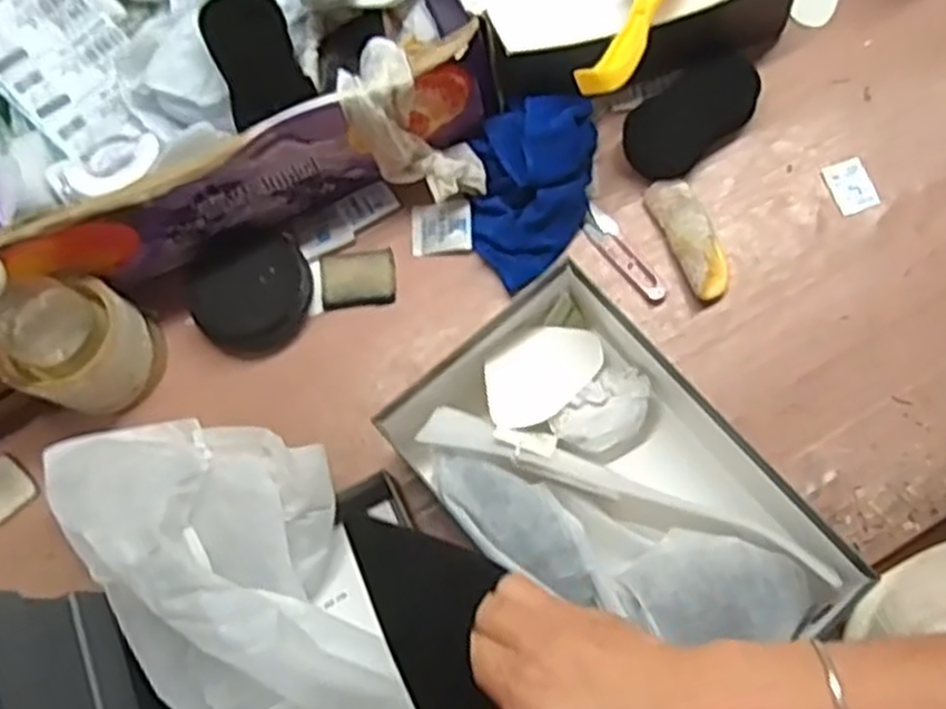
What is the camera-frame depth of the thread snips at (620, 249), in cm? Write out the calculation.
Edge pixels: (588, 207), (663, 302)
True size parallel to the image plane ≈ 9.9 cm
Apparent size = sqrt((663 - 588)^2 + (302 - 207)^2) = 121 px
Focal length ≈ 880 px
Depth = focal length * true size / apparent size = 880 * 9.9 / 121 = 72.0 cm
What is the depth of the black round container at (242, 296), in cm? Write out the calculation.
Edge pixels: (185, 294), (314, 294)
True size parallel to the image plane ≈ 10.0 cm
Apparent size = 314 - 185 = 129 px
Depth = focal length * true size / apparent size = 880 * 10.0 / 129 = 68.2 cm
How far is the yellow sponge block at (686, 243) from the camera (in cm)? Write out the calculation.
Edge pixels: (660, 182), (721, 299)
True size parallel to the image plane ≈ 10.6 cm
Apparent size = sqrt((721 - 660)^2 + (299 - 182)^2) = 132 px
Depth = focal length * true size / apparent size = 880 * 10.6 / 132 = 70.7 cm
